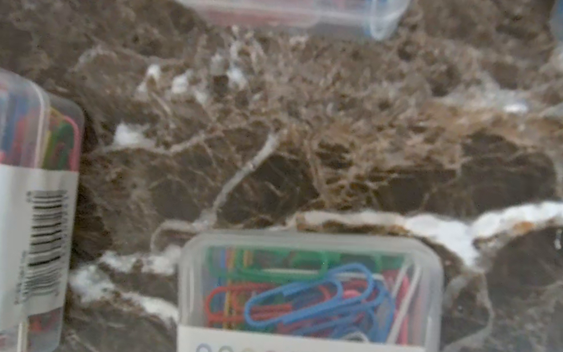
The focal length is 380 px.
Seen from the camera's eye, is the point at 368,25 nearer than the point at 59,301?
Yes

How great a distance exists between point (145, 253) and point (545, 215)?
10.1cm

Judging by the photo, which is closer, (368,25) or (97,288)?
(368,25)

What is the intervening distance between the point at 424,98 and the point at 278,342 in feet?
0.20

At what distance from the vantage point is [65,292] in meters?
0.11

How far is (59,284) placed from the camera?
0.10 m

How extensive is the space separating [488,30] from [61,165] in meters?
0.11

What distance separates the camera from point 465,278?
8.9 cm

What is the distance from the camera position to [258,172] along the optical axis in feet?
0.33

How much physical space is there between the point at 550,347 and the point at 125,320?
11.0 centimetres

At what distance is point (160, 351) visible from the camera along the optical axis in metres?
0.10

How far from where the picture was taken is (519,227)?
87 mm

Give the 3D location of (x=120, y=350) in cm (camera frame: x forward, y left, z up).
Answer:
(10.6, 4.5, -4.6)

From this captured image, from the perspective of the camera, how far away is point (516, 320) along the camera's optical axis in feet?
0.28

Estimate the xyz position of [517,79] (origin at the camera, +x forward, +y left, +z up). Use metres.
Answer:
(0.089, -0.054, 0.020)

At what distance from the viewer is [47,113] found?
93 mm

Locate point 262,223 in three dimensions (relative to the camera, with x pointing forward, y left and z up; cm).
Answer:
(9.9, 0.5, -1.2)

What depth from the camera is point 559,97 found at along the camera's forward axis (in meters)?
0.09

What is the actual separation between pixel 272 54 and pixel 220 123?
21mm
